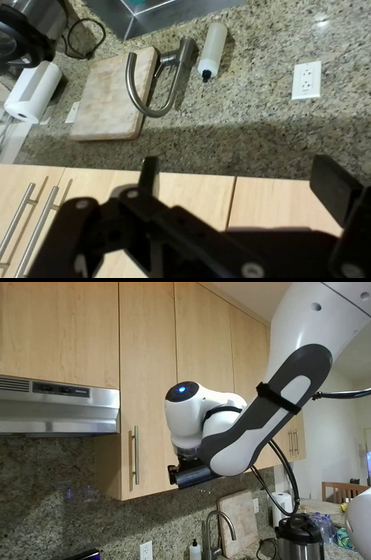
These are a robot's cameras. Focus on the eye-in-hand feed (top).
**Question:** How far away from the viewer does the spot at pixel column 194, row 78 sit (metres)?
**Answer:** around 1.001 m

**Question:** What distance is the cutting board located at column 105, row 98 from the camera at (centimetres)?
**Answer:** around 117.3 cm

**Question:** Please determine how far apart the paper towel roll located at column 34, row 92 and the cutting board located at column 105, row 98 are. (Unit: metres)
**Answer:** around 0.439 m

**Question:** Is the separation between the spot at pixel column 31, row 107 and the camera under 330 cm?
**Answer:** yes

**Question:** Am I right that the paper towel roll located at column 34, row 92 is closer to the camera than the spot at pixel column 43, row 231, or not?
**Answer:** no

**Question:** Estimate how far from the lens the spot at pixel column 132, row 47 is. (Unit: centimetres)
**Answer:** around 114.2 cm

